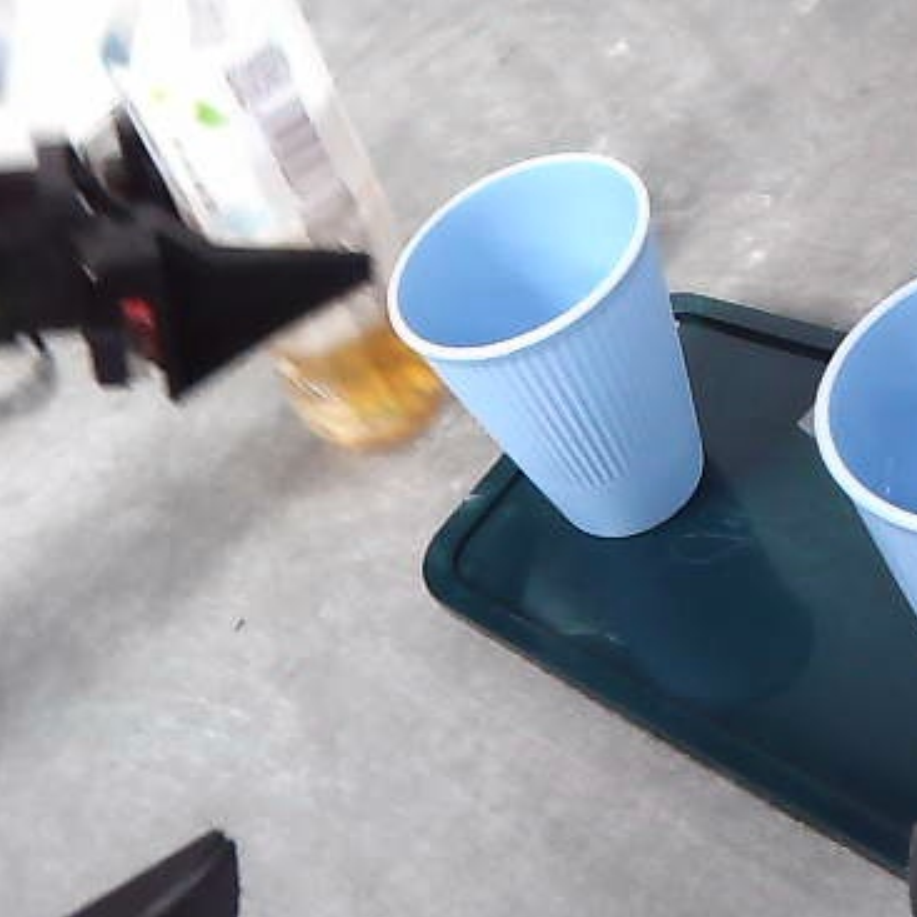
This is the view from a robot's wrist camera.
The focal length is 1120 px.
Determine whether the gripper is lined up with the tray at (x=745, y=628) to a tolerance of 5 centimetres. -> Nope
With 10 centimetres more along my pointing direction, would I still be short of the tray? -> Yep
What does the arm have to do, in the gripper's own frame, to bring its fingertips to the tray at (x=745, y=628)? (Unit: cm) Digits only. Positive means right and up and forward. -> [+5.5, -6.7, +22.5]
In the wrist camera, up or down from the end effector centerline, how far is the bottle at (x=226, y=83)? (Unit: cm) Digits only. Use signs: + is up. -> +9.2
